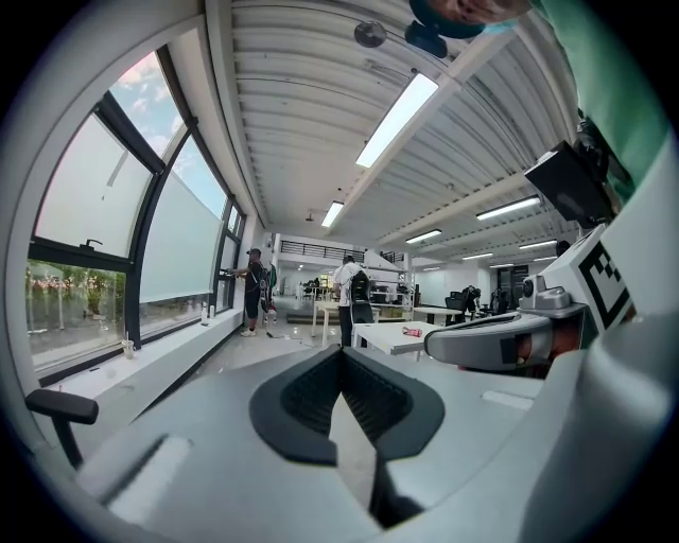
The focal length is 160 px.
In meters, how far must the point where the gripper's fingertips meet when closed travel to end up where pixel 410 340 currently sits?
1.026

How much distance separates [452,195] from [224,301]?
4965 mm

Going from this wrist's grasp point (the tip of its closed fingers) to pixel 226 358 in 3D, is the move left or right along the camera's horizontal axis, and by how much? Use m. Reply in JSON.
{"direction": "left", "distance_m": 1.463}

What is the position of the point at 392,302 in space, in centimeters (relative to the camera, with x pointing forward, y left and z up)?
(499.6, -170.7, -113.3)

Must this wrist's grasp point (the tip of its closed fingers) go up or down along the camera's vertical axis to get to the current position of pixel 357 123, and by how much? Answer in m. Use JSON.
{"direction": "up", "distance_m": 1.671}

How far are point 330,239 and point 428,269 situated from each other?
376.8 cm

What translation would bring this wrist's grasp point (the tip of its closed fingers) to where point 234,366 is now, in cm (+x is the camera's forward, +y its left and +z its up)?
(142.7, 126.0, -112.9)

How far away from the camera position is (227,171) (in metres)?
1.859

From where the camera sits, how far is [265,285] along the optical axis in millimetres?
2908

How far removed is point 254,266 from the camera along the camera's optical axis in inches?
109.00

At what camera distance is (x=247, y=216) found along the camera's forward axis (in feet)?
11.174

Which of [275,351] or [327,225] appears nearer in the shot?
[275,351]

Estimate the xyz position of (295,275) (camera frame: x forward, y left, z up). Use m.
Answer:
(5.589, 1.574, -0.256)

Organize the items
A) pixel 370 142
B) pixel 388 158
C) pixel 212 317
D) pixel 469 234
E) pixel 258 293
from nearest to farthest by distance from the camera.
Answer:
pixel 370 142 → pixel 388 158 → pixel 212 317 → pixel 258 293 → pixel 469 234

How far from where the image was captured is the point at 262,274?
2863 mm

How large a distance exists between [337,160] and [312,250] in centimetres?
363.0

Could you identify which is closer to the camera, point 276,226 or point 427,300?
point 276,226

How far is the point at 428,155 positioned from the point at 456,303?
286.2cm

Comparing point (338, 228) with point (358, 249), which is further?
point (358, 249)

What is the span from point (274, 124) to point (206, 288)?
2520 mm

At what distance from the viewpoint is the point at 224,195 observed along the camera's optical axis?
230.6cm

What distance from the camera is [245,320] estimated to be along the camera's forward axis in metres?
3.146

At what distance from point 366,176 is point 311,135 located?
98.9cm

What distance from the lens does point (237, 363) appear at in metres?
1.619

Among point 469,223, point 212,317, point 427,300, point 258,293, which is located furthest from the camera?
point 427,300

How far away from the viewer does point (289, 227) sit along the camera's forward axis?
474.0 cm

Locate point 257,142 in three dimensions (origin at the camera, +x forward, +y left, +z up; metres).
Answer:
(1.699, 1.116, 1.708)
